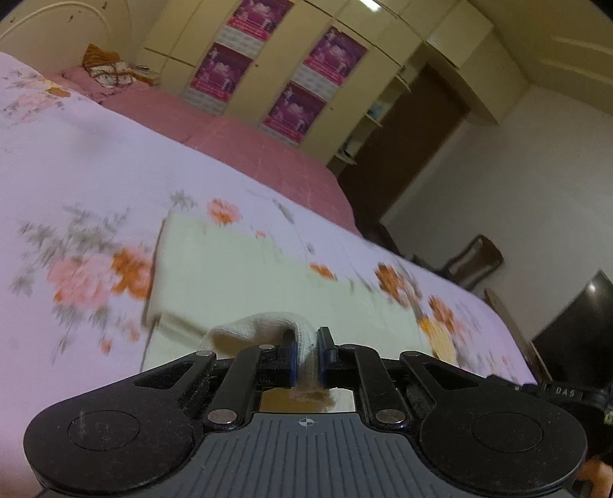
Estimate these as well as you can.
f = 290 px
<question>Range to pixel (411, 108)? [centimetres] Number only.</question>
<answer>266.4</answer>
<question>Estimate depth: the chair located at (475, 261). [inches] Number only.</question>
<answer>89.3</answer>
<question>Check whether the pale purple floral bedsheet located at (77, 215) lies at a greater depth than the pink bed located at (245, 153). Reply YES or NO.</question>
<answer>NO.</answer>
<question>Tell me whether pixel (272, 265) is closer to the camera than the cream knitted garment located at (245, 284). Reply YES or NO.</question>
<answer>NO.</answer>
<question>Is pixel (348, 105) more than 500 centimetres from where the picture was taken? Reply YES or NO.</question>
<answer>NO.</answer>
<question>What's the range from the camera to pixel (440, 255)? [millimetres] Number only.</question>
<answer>2743</answer>
